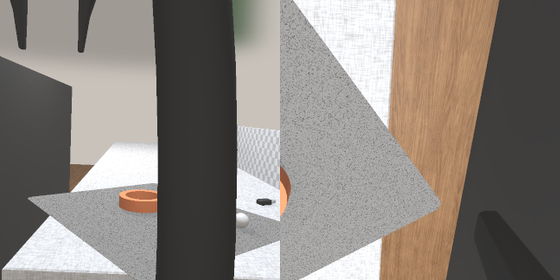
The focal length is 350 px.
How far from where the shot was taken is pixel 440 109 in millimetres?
1135

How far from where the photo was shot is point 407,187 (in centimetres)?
48.0

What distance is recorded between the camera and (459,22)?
1012 mm

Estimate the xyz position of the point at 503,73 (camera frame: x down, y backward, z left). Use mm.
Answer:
(-175, -955, -218)

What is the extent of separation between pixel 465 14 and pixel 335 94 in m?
0.71

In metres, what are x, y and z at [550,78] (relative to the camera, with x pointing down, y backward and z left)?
(-0.120, -0.722, -0.253)

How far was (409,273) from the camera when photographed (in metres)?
1.49

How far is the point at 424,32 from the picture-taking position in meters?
1.01

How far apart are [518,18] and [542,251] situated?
1.746ft

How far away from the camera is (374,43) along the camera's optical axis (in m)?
0.38

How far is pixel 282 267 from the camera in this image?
1.723 feet

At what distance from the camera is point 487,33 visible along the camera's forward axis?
1.04 metres

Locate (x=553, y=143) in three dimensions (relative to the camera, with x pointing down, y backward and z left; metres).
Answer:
(0.007, -0.705, -0.253)

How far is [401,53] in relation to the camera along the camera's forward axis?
3.384 ft
